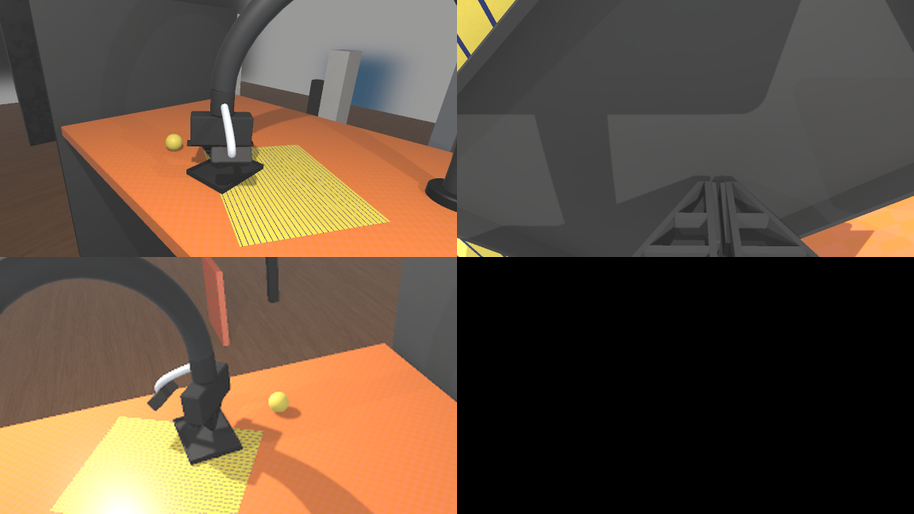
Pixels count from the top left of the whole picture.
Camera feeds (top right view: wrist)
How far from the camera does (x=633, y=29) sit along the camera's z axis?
7.0 cm

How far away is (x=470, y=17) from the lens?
0.071 meters

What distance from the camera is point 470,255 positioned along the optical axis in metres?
0.140

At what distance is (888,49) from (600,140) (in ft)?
0.220

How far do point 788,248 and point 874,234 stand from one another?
7.1 cm

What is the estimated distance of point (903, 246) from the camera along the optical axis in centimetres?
13.8

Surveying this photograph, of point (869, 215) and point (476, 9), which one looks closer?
point (476, 9)

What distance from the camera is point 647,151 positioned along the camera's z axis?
0.094m

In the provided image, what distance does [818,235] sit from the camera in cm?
13.2

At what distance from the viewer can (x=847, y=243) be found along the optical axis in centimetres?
13.6

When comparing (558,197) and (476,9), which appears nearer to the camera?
(476,9)

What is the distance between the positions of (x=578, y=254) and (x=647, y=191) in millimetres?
48

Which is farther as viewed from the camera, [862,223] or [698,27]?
[862,223]

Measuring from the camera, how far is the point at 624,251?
132 mm

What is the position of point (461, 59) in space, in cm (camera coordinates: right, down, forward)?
(-4.7, -1.5, 7.8)

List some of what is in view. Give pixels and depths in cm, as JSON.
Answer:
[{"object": "tray", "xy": [678, 116], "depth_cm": 8.6}]

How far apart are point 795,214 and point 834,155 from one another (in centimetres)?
2.7

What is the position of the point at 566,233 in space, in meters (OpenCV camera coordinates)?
(-0.040, 0.035, 0.123)
